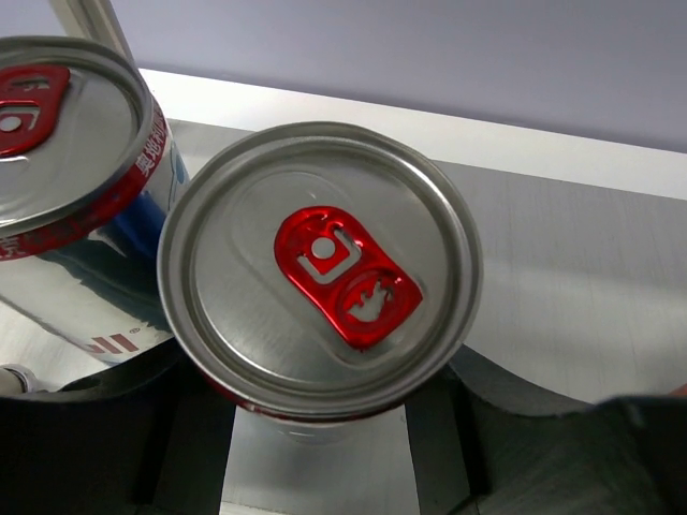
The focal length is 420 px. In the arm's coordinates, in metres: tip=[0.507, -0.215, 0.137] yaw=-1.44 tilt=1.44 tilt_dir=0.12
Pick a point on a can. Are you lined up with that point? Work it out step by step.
Can: at (322, 268)
Where the gripper would land if lowered vertically: (325, 310)
Offset right in the image ≈ -0.004 m
Offset up in the image ≈ -0.020 m (measured in the arm's xy plane; from this camera angle, the point appears above the landing spot)
Image right, in the arm's axes = (cos(yaw), sin(yaw)) = (cos(-1.44), sin(-1.44)) = (0.130, -0.991)
Image up, in the arm's axes = (-sin(yaw), cos(yaw)) = (0.991, 0.130)
Move = offset right × image right + offset up × image up = -0.004 × (0.130, -0.991) + (-0.020) × (0.991, 0.130) = (-0.020, 0.001) m
Target = tip + move = (0.507, -0.215) + (-0.020, 0.001) = (0.487, -0.214) m
Length of the move = √((-0.020)² + 0.001²) = 0.02002 m
Lined up (within 0.02 m)? 0.02002 ≥ 0.02, so no
